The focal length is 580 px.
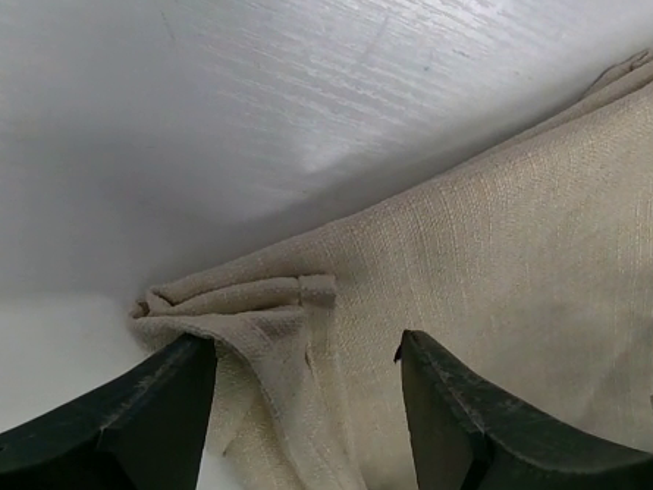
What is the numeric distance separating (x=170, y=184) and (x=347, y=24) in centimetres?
5.9

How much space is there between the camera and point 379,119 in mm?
159

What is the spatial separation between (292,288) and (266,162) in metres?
0.035

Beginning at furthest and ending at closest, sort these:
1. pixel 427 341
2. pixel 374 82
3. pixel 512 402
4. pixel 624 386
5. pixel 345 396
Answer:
pixel 624 386, pixel 345 396, pixel 374 82, pixel 427 341, pixel 512 402

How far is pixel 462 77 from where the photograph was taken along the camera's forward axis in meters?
0.161

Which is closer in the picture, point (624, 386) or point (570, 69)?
point (570, 69)

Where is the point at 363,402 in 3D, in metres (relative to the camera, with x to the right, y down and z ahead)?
(0.012, 0.053, 0.191)

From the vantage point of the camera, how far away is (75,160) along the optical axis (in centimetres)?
13.8

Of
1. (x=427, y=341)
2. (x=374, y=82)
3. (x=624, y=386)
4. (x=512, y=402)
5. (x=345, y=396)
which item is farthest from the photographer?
(x=624, y=386)

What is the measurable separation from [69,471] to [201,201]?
93mm

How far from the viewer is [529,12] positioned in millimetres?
158

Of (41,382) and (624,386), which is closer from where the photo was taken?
(41,382)

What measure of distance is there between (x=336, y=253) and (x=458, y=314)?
0.174 feet

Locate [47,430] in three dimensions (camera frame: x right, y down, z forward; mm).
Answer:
(-41, 27, 83)

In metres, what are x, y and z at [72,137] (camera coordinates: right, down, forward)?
(-0.059, -0.025, 0.135)

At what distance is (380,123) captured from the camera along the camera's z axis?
16.0 cm

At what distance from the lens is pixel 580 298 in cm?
20.8

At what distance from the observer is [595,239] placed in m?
0.194

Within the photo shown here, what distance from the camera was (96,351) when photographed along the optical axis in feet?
0.539

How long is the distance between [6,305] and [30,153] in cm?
4.3

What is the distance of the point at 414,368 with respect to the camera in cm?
13.1

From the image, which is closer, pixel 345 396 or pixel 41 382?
pixel 41 382
